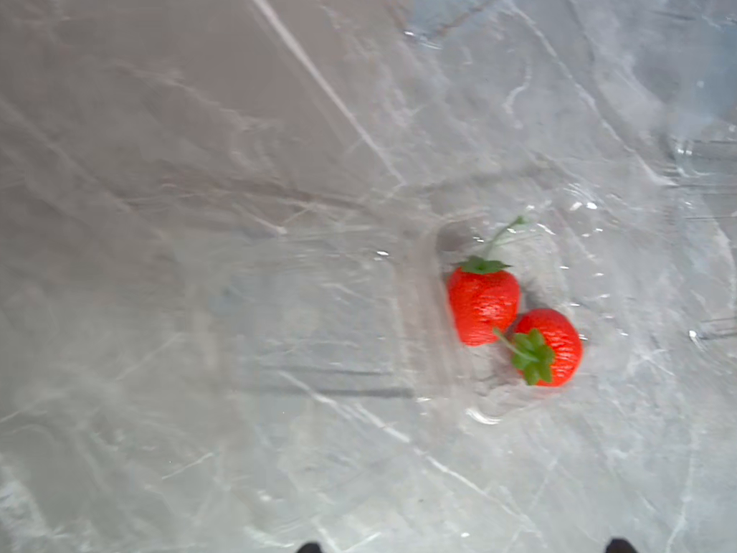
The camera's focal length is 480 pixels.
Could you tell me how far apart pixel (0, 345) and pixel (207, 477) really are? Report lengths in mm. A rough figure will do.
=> 100 millimeters.
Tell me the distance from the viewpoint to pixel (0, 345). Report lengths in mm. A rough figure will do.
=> 243 millimeters.
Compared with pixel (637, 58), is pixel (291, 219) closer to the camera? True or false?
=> True.
